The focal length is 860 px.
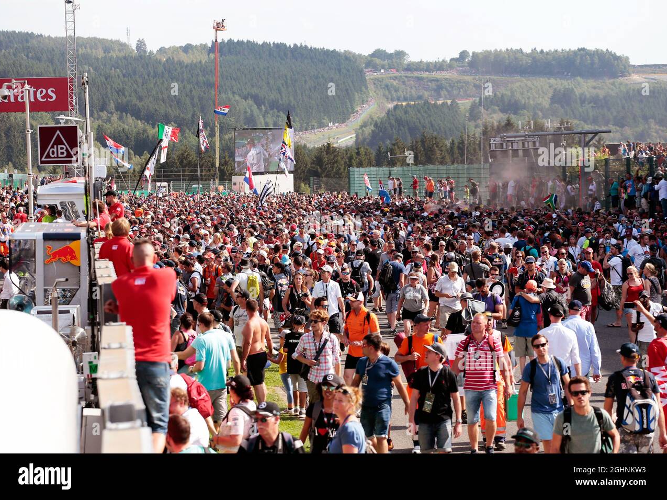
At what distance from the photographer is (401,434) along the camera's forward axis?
10.5 m

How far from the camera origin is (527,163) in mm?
44390

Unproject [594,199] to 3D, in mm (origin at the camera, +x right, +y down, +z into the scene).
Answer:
(10833, -2095, 35767)

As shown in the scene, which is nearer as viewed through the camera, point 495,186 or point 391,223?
point 391,223

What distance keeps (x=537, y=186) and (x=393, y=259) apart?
2495 cm

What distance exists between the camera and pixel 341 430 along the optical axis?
6.69 meters

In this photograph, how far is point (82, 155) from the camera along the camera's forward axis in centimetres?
1823

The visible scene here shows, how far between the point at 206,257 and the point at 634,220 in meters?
16.4

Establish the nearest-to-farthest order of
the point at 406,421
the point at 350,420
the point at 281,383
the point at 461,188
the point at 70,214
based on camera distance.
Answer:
the point at 350,420 < the point at 406,421 < the point at 281,383 < the point at 70,214 < the point at 461,188

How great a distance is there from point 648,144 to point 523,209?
15207 mm

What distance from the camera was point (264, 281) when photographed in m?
16.1

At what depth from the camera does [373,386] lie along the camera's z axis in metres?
8.92

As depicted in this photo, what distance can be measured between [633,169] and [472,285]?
69.9ft

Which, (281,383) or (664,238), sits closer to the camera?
(281,383)

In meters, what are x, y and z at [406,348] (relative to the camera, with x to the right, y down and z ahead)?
(0.87, 1.17, 10.29)

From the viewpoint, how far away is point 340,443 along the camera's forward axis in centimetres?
665

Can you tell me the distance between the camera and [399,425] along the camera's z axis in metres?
10.9

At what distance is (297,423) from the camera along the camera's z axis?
11031 mm

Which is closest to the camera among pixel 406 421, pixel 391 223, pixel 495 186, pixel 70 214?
pixel 406 421

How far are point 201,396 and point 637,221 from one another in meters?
21.9

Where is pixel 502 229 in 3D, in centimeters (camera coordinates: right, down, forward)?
(404, -49, 2055)

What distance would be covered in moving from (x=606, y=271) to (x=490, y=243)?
3.42m

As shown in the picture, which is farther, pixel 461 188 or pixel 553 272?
pixel 461 188
